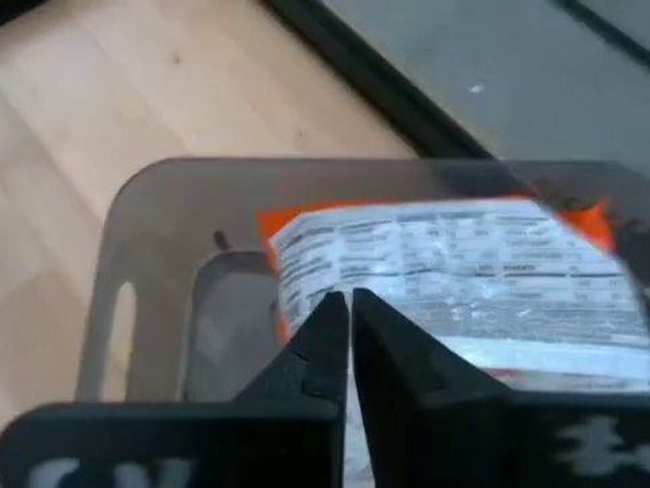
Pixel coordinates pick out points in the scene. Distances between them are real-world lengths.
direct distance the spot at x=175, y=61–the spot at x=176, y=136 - 2.0 inches
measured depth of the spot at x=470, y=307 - 5.6 inches
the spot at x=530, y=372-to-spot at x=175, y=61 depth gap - 4.4 inches
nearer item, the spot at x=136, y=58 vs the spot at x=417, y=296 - The spot at x=417, y=296
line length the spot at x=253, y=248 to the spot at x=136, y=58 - 5.4 inches
